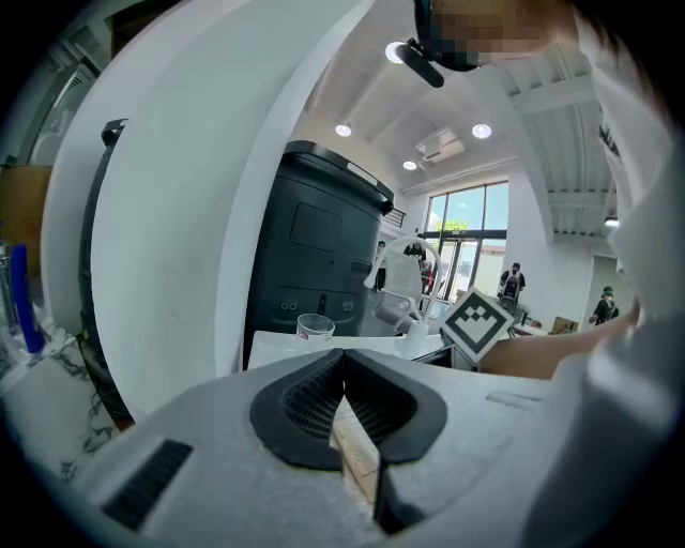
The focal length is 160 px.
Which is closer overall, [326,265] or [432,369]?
[432,369]

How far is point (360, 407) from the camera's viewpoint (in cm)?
8.1

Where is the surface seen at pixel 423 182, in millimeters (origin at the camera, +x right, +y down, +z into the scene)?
(3043, -3300, 5297)

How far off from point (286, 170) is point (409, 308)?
0.88 metres

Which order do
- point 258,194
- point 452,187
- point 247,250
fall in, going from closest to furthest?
point 258,194 < point 247,250 < point 452,187

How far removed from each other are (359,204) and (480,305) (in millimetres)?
508

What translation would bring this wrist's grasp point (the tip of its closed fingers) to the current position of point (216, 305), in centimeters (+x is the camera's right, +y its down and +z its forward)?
(-14.8, -1.4, 4.2)

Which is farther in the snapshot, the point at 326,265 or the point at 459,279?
the point at 459,279

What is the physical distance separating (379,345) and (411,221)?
684.3 cm

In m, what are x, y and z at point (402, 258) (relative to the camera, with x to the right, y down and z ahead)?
(0.499, -0.095, 1.286)

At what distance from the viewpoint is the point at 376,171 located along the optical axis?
5.38 metres

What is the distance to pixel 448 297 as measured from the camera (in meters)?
4.80

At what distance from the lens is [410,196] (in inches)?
249.99

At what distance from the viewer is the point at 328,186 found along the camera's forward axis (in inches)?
18.91

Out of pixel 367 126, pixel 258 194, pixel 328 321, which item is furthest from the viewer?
pixel 367 126

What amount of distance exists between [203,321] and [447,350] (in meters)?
0.28

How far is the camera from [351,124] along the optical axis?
13.779 feet

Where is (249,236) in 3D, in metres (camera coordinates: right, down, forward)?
(-0.166, -0.061, 0.265)

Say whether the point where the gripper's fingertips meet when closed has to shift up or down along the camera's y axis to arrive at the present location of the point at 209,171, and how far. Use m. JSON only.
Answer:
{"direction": "up", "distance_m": 0.156}

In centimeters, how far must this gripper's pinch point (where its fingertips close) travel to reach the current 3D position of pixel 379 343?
41.8

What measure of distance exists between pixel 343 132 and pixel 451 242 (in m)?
5.06

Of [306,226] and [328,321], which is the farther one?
[306,226]

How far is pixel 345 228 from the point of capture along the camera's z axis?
0.55 m

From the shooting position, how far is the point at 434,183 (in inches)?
199.54

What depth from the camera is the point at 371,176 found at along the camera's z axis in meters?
0.49

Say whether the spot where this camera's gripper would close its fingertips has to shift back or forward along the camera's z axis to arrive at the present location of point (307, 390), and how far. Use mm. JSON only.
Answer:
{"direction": "back", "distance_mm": 41}

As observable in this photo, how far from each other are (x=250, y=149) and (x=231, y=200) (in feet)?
0.20
